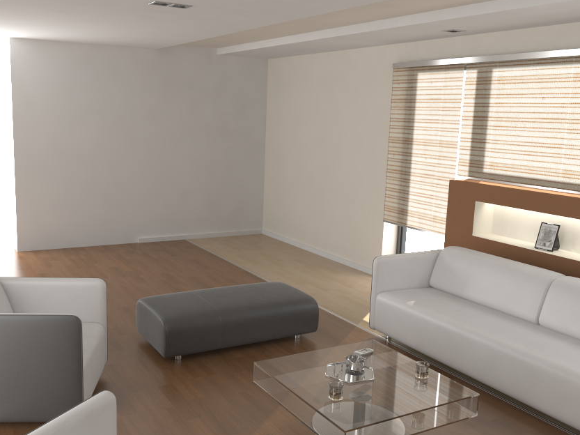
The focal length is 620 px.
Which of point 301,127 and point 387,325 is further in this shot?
point 301,127

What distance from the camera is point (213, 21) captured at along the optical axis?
17.3ft

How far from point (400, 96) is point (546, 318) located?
297cm

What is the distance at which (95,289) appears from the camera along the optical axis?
3.94 meters

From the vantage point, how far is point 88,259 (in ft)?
23.4

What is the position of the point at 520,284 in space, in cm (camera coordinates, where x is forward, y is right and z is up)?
(450, 166, -48)

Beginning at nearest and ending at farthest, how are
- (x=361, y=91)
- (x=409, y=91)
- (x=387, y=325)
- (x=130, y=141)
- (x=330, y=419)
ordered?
(x=330, y=419), (x=387, y=325), (x=409, y=91), (x=361, y=91), (x=130, y=141)

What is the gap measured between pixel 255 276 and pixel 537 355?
11.6ft

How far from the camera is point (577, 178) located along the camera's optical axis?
4.80m

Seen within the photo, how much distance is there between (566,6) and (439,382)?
2.60 metres

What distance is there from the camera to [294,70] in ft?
26.8

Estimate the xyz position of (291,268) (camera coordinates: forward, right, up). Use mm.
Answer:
(7121, 15, -590)

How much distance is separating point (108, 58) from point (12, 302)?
450 cm

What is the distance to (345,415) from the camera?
9.97 feet

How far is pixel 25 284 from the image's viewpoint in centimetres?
389

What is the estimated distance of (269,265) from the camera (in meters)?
7.24

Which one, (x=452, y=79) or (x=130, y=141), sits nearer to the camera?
(x=452, y=79)

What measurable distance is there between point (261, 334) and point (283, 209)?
4.13 metres

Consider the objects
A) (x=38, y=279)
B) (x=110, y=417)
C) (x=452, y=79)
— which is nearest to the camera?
(x=110, y=417)

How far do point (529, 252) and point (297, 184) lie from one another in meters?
3.73

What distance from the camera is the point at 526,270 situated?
14.9 ft

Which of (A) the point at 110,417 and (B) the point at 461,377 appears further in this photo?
(B) the point at 461,377

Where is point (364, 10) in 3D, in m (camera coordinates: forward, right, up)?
(4.98, 0.60, 1.66)
